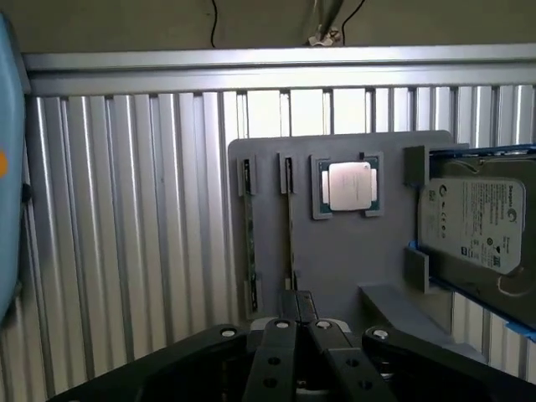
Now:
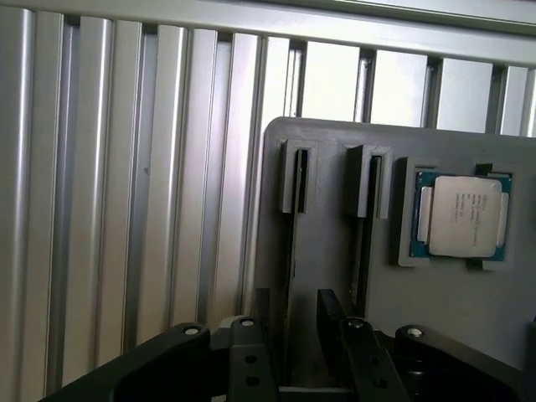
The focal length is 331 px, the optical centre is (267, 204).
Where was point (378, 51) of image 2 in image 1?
[291, 90]
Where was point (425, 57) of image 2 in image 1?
[320, 89]
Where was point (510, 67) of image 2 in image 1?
[377, 89]
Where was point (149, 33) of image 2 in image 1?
[153, 100]
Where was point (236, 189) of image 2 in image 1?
[215, 185]
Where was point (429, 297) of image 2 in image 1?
[339, 236]
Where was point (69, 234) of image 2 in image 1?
[123, 223]
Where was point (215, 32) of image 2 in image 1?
[191, 93]
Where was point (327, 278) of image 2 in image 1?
[275, 234]
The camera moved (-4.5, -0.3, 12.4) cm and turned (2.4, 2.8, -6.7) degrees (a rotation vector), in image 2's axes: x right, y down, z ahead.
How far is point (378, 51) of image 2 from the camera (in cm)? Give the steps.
Match in image 1: (291, 90)
Lens distortion: small
Without the rotation = (291, 90) rotated by (-2.4, -2.8, 6.7) degrees = (287, 108)
Disparity in x = 287 − 378 = -91 px
Pixels from centre = 287 − 267 = 20 px
Depth = (focal length × move right − pixels from centre × move ahead) / disparity = (331 × (-4.5) − 20 × 12.4) / (-91) = (-1489.5 − 248) / (-91) = -1737.5 / (-91) = 19.1 cm
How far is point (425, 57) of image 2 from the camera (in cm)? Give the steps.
Match in image 1: (320, 89)
Lens distortion: small
Without the rotation = (320, 89) rotated by (-2.4, -2.8, 6.7) degrees = (315, 111)
Disparity in x = 315 − 425 = -110 px
Pixels from centre = 315 − 267 = 48 px
Depth = (focal length × move right − pixels from centre × move ahead) / disparity = (331 × (-4.5) − 48 × 12.4) / (-110) = (-1489.5 − 595.2) / (-110) = -2084.7 / (-110) = 19.0 cm
